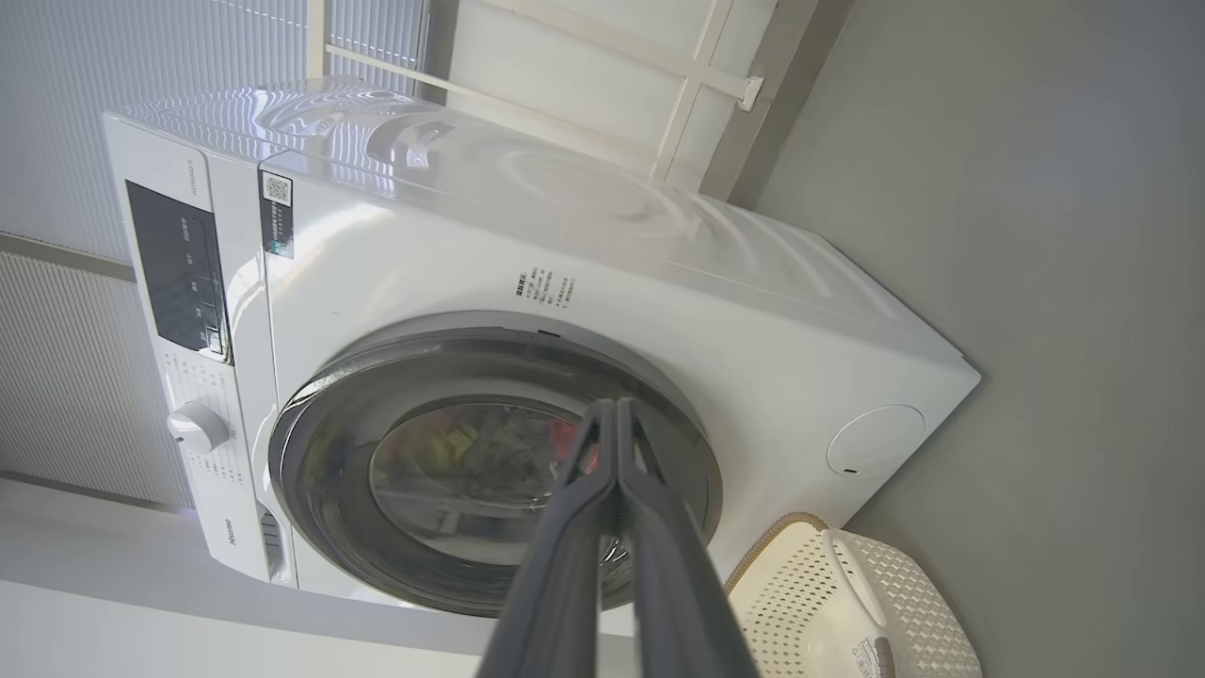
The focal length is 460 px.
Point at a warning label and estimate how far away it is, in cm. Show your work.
Location: (546, 285)
Edges: (518, 278), (572, 295)
Apparent size = sqrt((572 - 518)^2 + (295 - 278)^2) = 57 px
Real size ≈ 4.5 cm
Depth = focal length * real size / apparent size = 460 * 4.5 / 57 = 36.3 cm
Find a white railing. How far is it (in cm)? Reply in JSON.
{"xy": [692, 67], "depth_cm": 94.1}
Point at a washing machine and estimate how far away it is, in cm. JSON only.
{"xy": [420, 281], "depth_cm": 36.9}
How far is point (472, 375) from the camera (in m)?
0.36
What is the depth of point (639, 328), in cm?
38.8
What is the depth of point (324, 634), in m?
1.48
